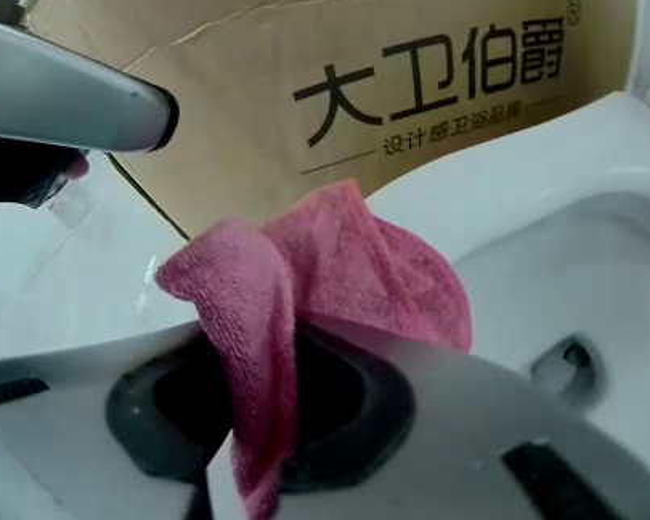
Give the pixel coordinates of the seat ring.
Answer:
[580, 151]

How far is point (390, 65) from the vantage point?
17.8 centimetres

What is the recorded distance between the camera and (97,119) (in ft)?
0.142

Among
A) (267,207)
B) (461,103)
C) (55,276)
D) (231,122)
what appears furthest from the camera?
(55,276)

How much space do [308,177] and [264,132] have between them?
3.10 inches

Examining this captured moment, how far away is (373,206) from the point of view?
0.494ft

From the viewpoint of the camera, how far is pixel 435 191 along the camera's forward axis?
0.146 meters

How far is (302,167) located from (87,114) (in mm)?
232

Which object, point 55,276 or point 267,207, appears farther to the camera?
point 55,276

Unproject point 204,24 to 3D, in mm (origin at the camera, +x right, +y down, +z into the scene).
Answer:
(-87, -181, 114)

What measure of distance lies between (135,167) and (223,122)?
0.430ft

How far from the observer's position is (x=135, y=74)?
0.128 meters

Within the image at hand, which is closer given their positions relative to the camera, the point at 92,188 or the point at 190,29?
the point at 190,29

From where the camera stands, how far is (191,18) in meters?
0.107

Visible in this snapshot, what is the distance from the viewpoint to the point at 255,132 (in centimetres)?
21.1

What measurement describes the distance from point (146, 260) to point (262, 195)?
1.028m

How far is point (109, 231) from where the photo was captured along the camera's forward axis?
103.6 centimetres

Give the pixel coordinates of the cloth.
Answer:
[292, 270]

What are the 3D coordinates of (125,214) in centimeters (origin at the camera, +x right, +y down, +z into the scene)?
(-112.1, -20.2, 107.1)
